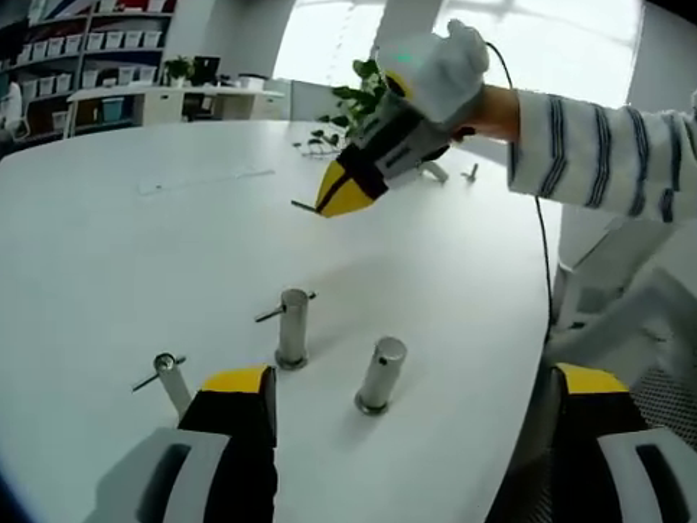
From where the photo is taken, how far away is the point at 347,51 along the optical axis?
286.0cm

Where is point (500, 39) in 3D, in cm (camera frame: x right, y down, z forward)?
(116.1, -182.5, 178.8)

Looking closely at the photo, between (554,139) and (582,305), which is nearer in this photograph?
(554,139)

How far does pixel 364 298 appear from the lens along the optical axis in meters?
0.324

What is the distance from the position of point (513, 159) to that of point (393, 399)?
231mm

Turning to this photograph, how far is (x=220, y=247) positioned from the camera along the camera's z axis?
1.139ft

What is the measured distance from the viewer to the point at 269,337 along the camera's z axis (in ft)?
0.831

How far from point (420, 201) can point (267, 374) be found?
0.603m

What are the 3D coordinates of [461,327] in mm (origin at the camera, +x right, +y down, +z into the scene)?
(119, 73, 308)

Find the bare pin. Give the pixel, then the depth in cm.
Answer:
[383, 376], 18.3 cm

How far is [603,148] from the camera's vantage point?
0.584ft

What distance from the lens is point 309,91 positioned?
1.330m

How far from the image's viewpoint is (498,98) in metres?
0.207

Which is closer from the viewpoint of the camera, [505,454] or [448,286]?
[505,454]

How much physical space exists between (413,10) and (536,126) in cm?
297.9

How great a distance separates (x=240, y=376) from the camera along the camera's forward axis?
9.8cm

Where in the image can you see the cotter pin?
[302,205]

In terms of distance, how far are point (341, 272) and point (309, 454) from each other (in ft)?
0.723
